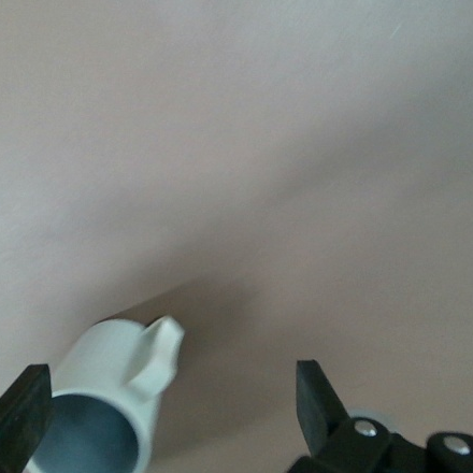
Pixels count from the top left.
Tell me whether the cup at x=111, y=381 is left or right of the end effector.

left

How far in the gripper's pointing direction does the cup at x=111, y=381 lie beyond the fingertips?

87 mm

